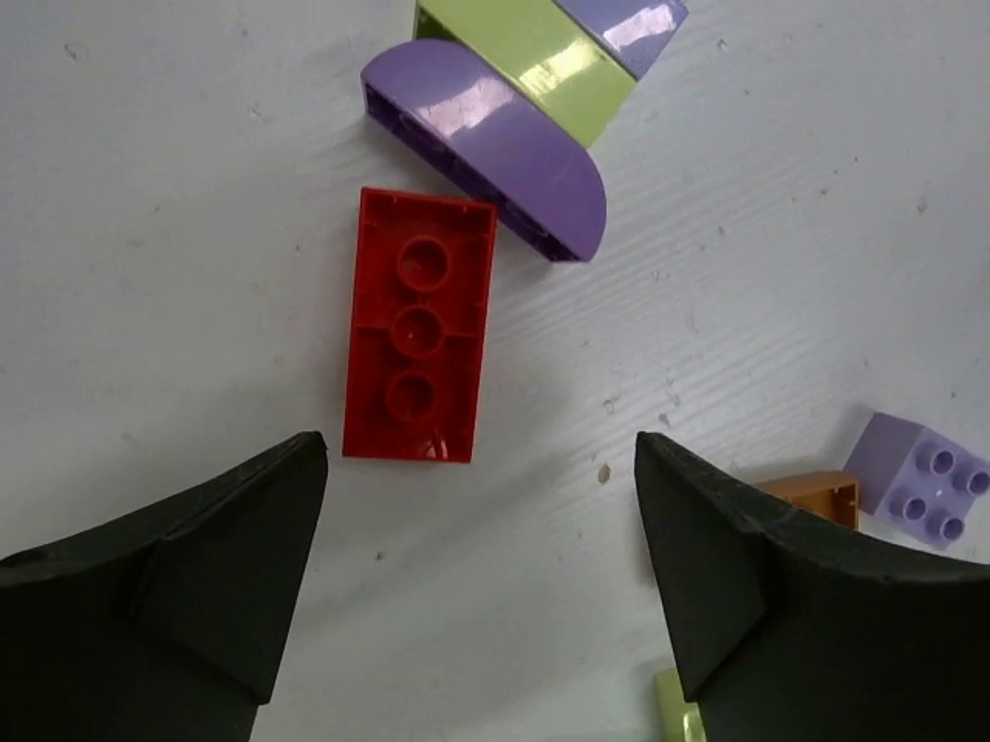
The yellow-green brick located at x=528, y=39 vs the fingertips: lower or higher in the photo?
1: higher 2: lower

1

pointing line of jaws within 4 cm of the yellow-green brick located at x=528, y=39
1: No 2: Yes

1

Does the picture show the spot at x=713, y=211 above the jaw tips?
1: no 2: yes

2

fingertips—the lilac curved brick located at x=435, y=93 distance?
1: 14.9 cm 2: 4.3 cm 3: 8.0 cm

3

